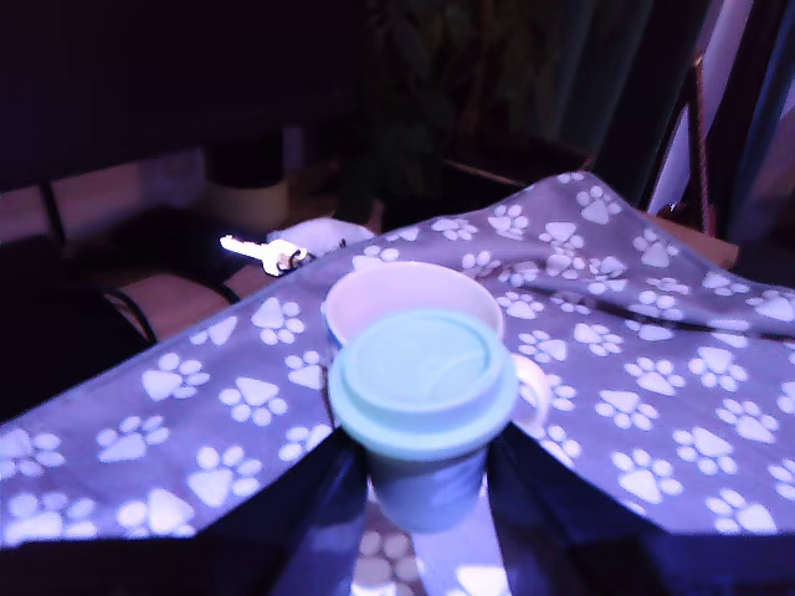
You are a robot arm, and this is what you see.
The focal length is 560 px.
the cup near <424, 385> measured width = 3.1 centimetres
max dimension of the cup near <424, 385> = 4.4 centimetres
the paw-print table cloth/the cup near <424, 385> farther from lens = the paw-print table cloth
